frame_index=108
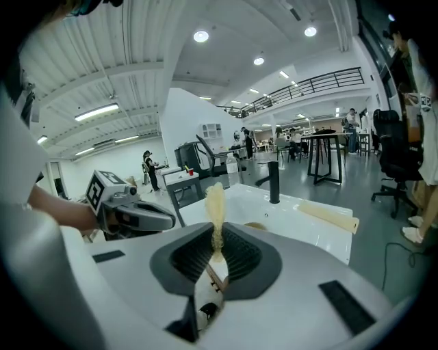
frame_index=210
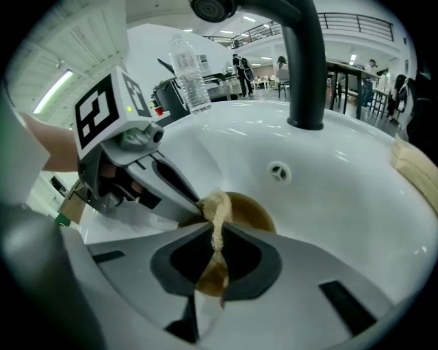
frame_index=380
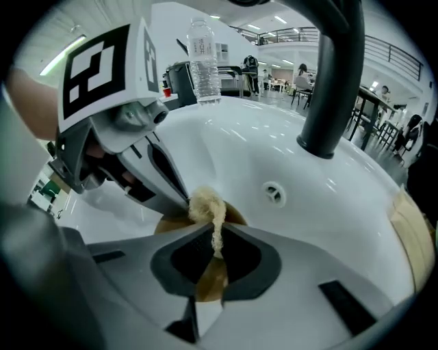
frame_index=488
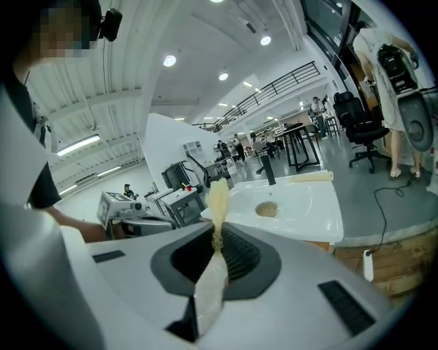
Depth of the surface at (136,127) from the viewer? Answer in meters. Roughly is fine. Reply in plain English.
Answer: I'd say 2.4m.
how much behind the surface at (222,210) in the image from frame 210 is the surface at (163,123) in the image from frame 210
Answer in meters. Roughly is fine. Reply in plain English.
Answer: Looks like 0.7m.
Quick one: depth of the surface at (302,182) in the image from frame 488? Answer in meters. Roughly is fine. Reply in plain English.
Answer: Estimated at 0.4m.
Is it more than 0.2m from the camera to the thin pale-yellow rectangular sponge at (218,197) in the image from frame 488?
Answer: Nope.
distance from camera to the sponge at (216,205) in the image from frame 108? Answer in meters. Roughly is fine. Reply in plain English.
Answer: Around 0.1m.
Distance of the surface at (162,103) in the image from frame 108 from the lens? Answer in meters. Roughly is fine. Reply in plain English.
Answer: Approximately 2.4m.
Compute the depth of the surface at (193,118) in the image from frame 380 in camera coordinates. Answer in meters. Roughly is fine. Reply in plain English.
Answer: Its depth is about 0.2m.
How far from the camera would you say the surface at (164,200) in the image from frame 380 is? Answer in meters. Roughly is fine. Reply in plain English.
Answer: 0.1m, roughly.
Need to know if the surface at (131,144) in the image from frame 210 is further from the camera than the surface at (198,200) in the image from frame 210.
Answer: Nope.
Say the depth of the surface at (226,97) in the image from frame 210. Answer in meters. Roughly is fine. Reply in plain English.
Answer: Maybe 0.8m.
